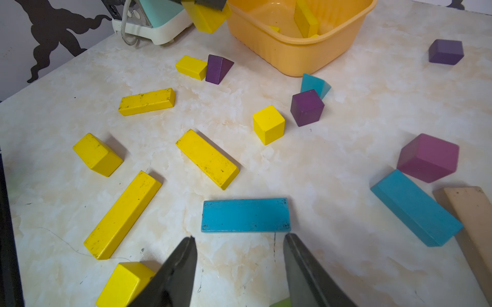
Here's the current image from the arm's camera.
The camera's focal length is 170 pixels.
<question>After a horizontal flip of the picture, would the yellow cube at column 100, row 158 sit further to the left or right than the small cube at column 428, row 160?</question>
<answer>right</answer>
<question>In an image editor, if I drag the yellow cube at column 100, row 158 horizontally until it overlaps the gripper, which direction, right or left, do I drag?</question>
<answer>right</answer>
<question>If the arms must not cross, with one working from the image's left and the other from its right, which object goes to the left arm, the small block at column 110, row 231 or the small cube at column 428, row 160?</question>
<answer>the small block</answer>
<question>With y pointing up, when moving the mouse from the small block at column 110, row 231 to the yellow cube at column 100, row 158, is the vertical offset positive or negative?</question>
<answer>positive</answer>
